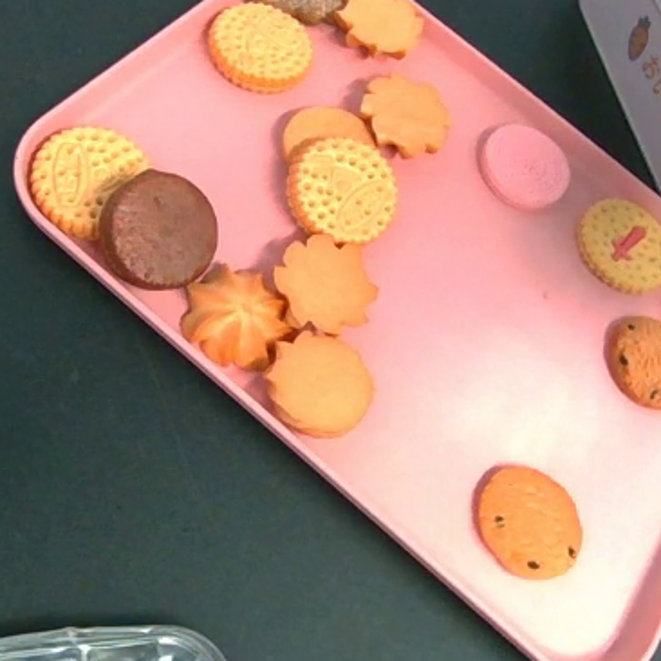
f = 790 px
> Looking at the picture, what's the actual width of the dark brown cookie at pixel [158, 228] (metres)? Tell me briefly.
Looks like 0.044 m.
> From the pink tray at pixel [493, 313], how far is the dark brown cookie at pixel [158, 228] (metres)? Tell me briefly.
~0.150 m
